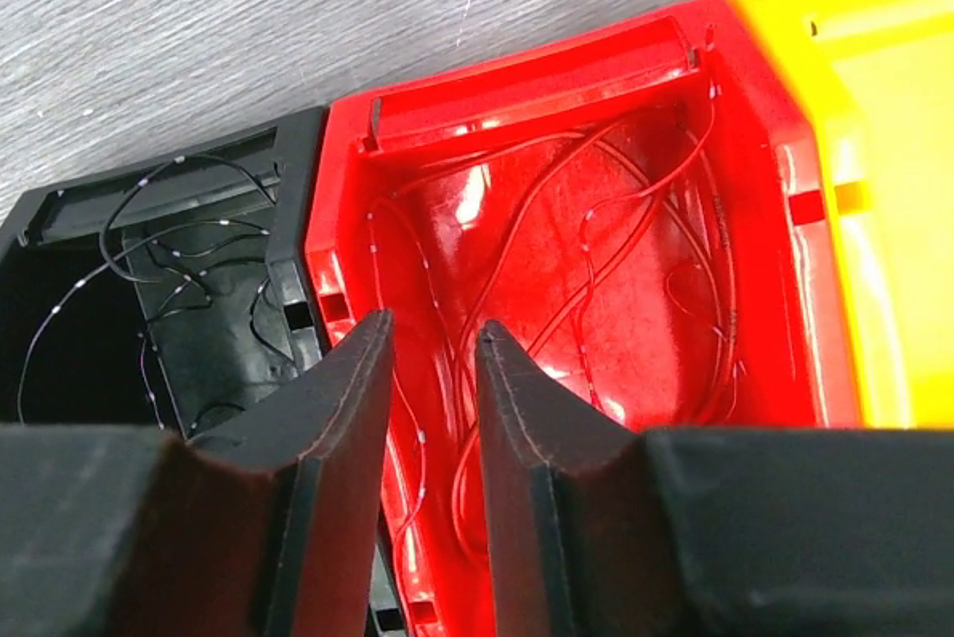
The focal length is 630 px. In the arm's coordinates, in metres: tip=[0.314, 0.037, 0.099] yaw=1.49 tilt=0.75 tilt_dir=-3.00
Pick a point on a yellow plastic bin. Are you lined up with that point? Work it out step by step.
Yellow plastic bin: at (855, 34)
Where the gripper would land, going straight down: (478, 274)
Gap right in the picture ≈ 0.102 m
Gap up in the picture ≈ 0.075 m
Picture right, in the arm's axes = (cos(yaw), sin(yaw)) = (cos(1.49), sin(1.49)) = (0.081, 0.997)
Picture up, in the arm's axes = (-sin(yaw), cos(yaw)) = (-0.997, 0.081)
Move = gap right · picture right + gap up · picture up = 0.102 · (0.081, 0.997) + 0.075 · (-0.997, 0.081) = (-0.067, 0.108) m
Target = tip + move = (0.314, 0.037) + (-0.067, 0.108) = (0.247, 0.145) m
Length of the move = √((-0.067)² + 0.108²) = 0.127 m
Lined up (within 0.02 m)? 0.127 ≥ 0.02, so no
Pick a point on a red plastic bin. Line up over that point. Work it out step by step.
Red plastic bin: at (457, 174)
Where the gripper would land, going straight down: (478, 274)
Gap right in the picture ≈ -0.008 m
Gap up in the picture ≈ 0.035 m
Picture right, in the arm's axes = (cos(yaw), sin(yaw)) = (cos(1.49), sin(1.49)) = (0.081, 0.997)
Picture up, in the arm's axes = (-sin(yaw), cos(yaw)) = (-0.997, 0.081)
Move = gap right · picture right + gap up · picture up = -0.008 · (0.081, 0.997) + 0.035 · (-0.997, 0.081) = (-0.036, -0.005) m
Target = tip + move = (0.314, 0.037) + (-0.036, -0.005) = (0.278, 0.032) m
Length of the move = √((-0.036)² + (-0.005)²) = 0.036 m
Already lined up (within 0.02 m)? 0.036 ≥ 0.02, so no
